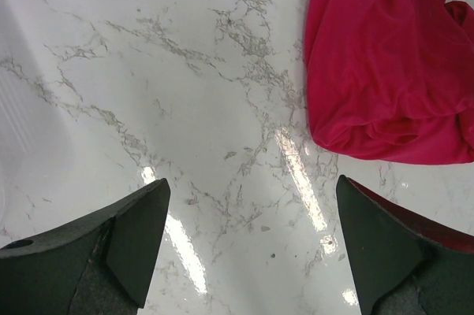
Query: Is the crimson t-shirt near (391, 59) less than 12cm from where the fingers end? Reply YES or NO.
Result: NO.
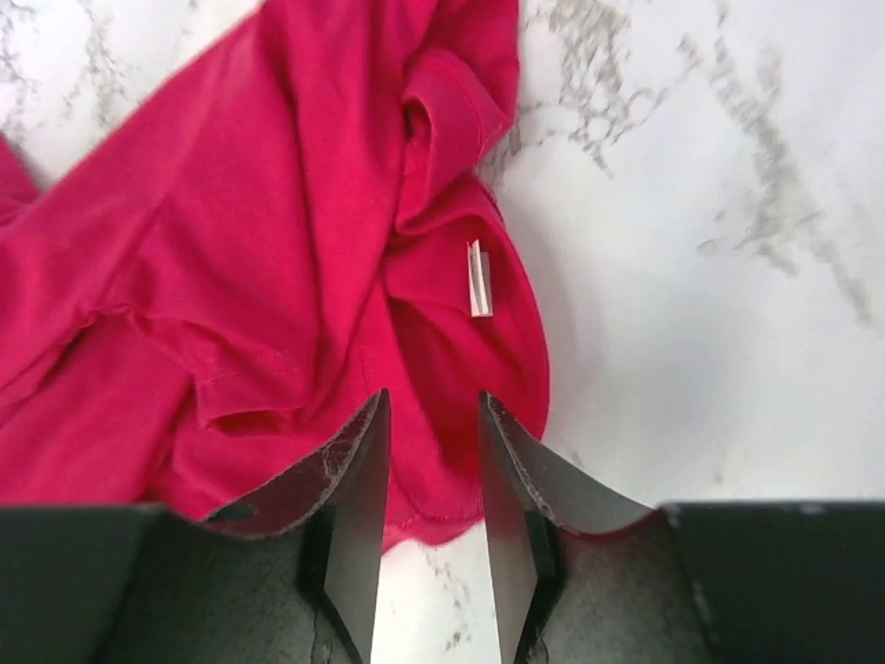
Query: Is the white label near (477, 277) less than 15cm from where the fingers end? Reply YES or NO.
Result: YES.
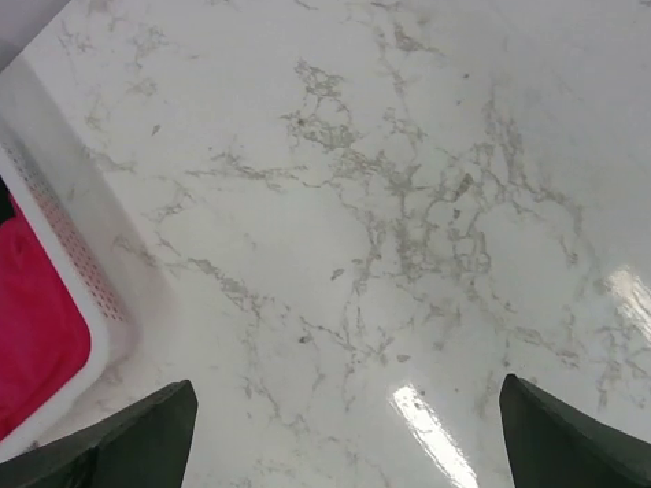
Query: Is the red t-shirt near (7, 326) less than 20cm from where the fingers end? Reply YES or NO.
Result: NO.
